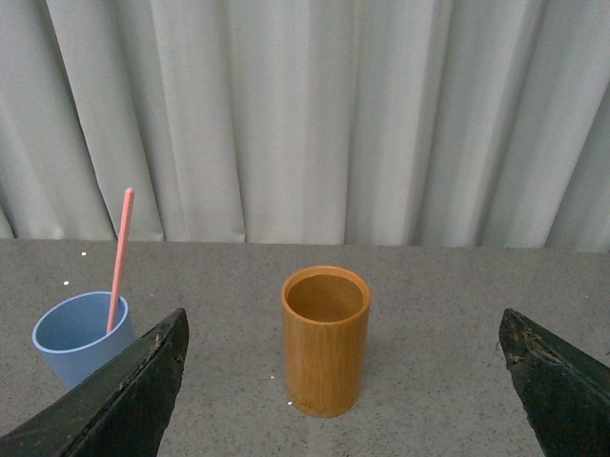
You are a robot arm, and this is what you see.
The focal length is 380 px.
Question: L/R offset to the pink chopstick from the tips?
(A) 17.6 centimeters to the right
(B) 17.6 centimeters to the left
Answer: (B)

Question: Give me the fingertip distance to the cup at (x=325, y=299).
(A) 57.3 centimeters
(B) 40.0 centimeters
(C) 82.1 centimeters
(D) 27.9 centimeters
Answer: (D)

Question: How far in front of the tool tip does the pink chopstick sit along the tool axis, ignoring sideways offset?
(A) 24.7 centimeters
(B) 15.3 centimeters
(C) 39.8 centimeters
Answer: (A)

